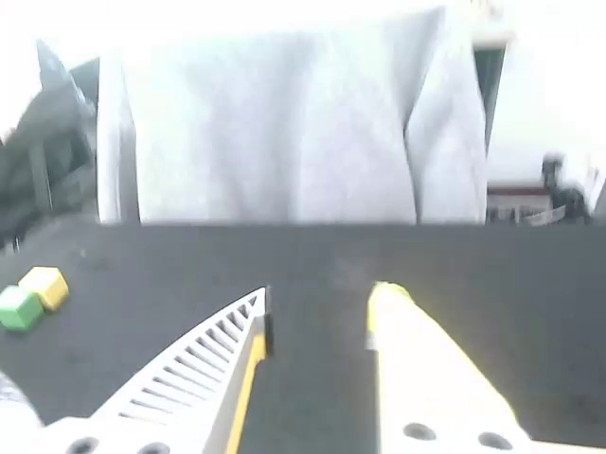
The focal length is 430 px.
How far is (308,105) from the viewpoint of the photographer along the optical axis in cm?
56.7

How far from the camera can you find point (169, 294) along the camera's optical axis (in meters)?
0.48

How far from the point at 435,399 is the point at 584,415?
0.32 meters

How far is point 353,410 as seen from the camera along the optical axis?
0.34m

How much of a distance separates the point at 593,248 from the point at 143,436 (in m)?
0.53

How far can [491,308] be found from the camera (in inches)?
16.31

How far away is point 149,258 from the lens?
539mm

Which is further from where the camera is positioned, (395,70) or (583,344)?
(395,70)

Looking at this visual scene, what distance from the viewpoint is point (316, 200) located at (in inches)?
24.01

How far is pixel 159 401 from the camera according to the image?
81 mm

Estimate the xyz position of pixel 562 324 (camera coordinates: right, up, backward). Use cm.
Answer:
(24.3, -9.2, -38.9)

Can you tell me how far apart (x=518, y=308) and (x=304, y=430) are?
0.23 meters

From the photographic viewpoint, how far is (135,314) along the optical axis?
0.46 m

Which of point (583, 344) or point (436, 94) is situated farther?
point (436, 94)

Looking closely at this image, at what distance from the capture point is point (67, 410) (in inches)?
14.63

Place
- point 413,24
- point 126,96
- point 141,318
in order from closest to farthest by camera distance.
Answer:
1. point 141,318
2. point 413,24
3. point 126,96

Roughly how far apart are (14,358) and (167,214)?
281mm

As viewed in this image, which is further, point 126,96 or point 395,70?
point 126,96

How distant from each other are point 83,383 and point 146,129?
1.146 feet

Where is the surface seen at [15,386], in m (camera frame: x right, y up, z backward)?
(-0.254, -0.151, -0.395)

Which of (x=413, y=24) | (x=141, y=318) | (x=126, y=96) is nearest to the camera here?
(x=141, y=318)

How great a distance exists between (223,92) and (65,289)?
12.26 inches

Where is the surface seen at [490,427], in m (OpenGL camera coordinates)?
(0.033, -0.034, -0.072)
